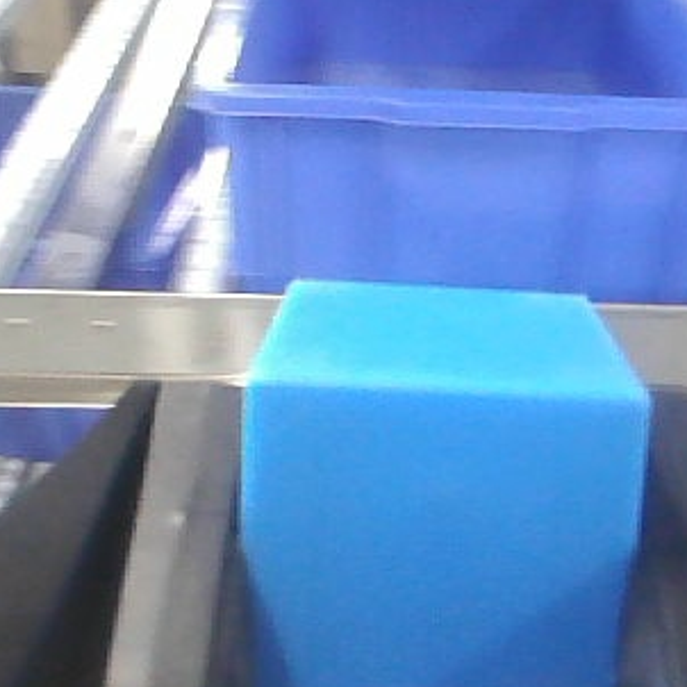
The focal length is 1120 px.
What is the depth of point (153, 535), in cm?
9.5
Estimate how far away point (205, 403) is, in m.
0.11
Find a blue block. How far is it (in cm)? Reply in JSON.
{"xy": [449, 510], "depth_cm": 10.1}
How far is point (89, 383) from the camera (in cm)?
73.8
